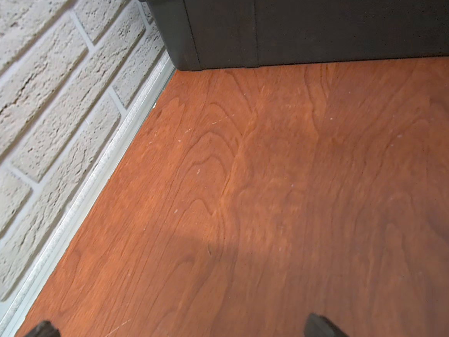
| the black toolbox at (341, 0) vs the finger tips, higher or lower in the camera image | higher |
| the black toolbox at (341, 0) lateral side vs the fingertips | right |
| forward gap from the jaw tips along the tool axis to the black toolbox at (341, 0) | 20 cm |
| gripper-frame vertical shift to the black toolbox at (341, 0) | up 11 cm |
